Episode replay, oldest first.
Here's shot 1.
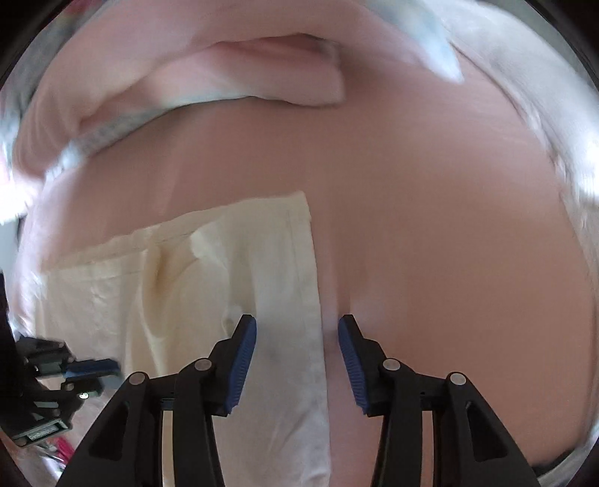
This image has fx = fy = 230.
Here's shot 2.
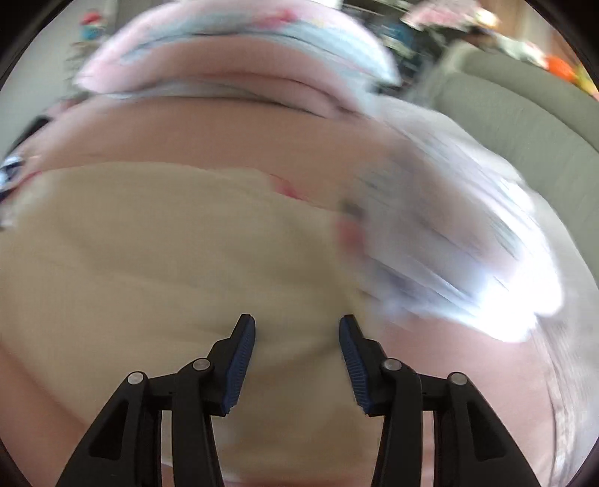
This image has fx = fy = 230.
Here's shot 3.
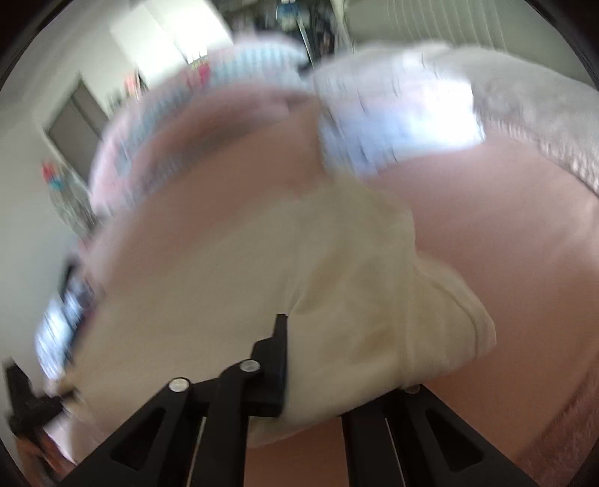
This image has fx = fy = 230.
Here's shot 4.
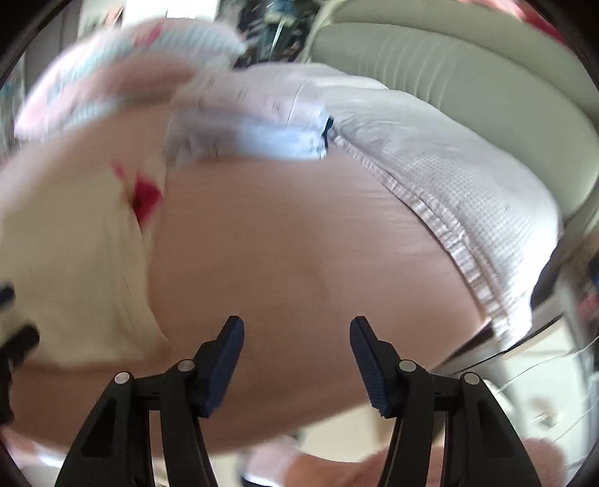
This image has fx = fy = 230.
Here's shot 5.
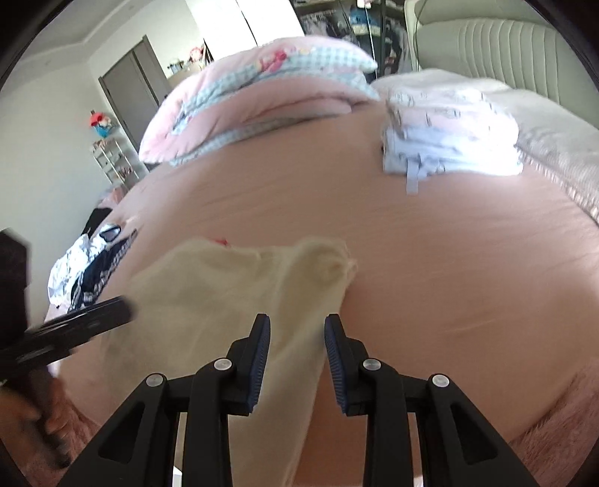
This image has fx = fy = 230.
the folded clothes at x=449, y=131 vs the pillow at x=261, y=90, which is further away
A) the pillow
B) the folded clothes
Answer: A)
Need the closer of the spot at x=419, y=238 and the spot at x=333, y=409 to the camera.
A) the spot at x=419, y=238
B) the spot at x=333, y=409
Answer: B)
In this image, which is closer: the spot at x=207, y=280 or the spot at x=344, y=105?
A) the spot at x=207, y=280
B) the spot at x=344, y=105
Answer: A)
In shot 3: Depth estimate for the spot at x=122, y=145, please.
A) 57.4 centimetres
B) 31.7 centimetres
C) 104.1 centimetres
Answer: A)
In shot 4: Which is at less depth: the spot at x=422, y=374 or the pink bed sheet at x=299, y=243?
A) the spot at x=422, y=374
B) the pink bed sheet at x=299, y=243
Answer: A)
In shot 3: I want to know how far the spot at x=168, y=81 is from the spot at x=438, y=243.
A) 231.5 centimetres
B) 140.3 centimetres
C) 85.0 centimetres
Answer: C)
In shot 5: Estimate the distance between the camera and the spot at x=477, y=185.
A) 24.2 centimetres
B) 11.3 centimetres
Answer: A)
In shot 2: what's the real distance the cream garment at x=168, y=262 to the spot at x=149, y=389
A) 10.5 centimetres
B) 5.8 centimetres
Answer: A)
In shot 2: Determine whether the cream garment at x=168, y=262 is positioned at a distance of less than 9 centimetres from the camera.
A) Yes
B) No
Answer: B)
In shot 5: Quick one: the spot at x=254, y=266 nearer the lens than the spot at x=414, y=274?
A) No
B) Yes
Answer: A)
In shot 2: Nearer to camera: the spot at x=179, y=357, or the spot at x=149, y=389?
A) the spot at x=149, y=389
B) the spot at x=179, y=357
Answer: A)
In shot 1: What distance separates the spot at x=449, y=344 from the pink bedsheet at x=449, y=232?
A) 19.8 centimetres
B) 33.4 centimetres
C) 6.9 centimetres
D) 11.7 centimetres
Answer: C)
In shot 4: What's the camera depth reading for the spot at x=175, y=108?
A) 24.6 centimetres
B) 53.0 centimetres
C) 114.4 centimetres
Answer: A)
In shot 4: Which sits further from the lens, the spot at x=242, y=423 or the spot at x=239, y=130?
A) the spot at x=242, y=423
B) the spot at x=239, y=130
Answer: B)
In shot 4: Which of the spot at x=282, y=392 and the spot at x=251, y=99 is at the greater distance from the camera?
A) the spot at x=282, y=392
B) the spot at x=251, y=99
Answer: B)
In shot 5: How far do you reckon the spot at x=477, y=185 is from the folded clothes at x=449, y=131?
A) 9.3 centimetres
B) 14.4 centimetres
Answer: A)
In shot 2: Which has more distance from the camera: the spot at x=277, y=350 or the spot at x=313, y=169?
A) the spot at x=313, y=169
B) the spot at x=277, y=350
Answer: A)
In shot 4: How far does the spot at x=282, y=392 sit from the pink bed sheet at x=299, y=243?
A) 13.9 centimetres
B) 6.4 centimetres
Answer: A)
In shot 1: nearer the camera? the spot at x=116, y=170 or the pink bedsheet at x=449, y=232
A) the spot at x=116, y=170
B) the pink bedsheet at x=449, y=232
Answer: B)
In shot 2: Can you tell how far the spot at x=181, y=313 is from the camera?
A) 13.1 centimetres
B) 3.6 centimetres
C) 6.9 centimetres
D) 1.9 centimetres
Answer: A)
